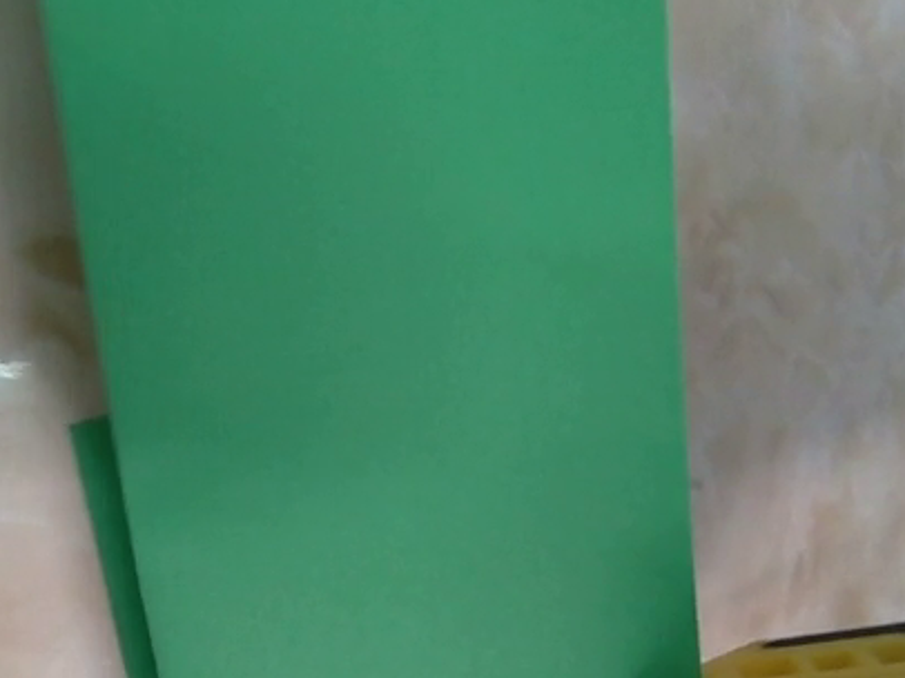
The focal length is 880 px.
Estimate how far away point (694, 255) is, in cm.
23.6
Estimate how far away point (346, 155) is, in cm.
12.6
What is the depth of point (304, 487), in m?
0.134
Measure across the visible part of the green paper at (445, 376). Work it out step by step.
True size ≈ 9.3 cm
Endpoints: (114, 424), (679, 343)
Size in pixels = √((679 - 114)² + (424 - 343)²) = 571 px
